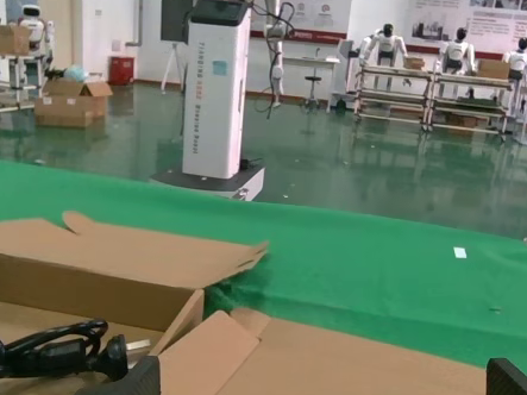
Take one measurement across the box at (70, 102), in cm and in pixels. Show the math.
Physical size ≈ 69.3 cm
Endpoints: (36, 101), (106, 105)
Size in pixels = sqrt((106 - 36)^2 + (105 - 101)^2) = 70 px
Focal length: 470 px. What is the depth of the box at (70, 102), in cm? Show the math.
Distance = focal length * physical size / size in pixels = 470 * 69.3 / 70 = 465.3 cm
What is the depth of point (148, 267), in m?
0.52
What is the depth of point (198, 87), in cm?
249.7
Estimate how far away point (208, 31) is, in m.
2.40
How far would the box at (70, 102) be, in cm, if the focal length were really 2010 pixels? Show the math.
Distance = focal length * physical size / size in pixels = 2010 * 69.3 / 70 = 1989.9 cm
